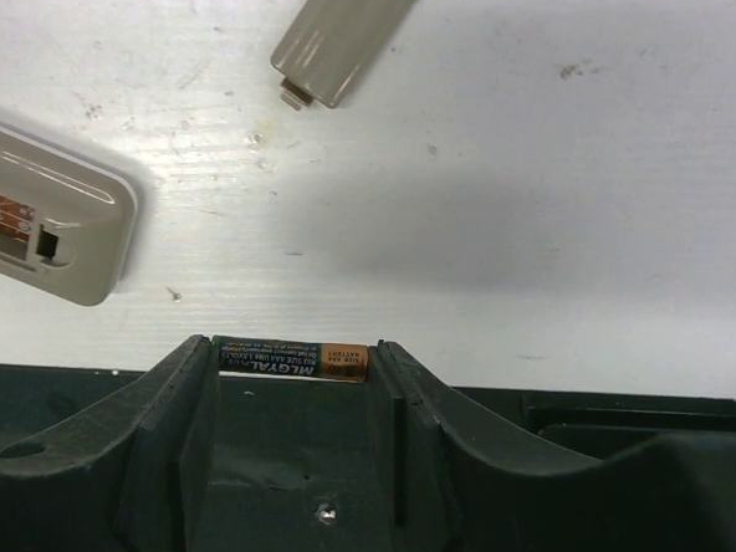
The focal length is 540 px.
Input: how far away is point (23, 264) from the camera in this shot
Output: 16.9 centimetres.
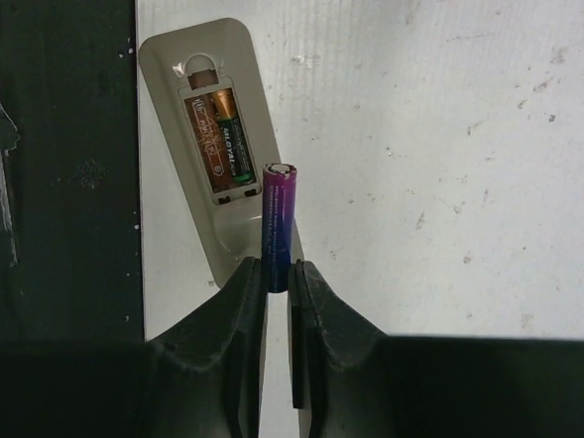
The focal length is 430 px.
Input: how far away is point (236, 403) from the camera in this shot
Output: 7.1 centimetres.
